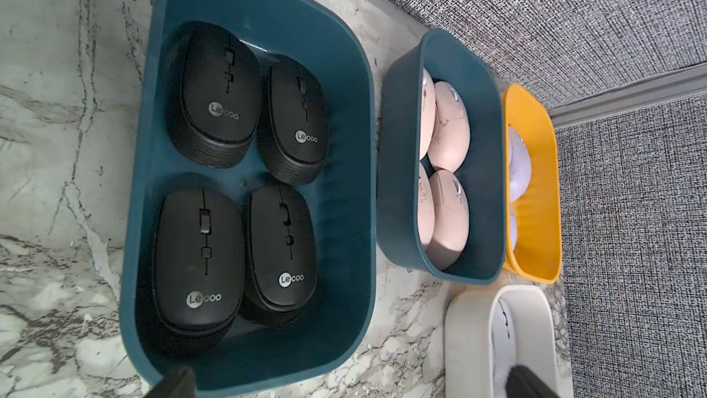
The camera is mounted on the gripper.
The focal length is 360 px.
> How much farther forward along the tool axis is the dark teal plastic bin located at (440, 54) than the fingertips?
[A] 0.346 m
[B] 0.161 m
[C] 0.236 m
A
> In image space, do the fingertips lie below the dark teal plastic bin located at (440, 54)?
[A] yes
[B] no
A
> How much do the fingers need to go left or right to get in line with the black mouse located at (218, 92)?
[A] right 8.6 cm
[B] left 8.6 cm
B
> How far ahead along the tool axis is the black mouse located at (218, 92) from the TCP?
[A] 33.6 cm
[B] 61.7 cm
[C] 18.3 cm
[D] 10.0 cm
C
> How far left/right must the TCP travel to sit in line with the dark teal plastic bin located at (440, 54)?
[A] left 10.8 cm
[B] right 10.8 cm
B
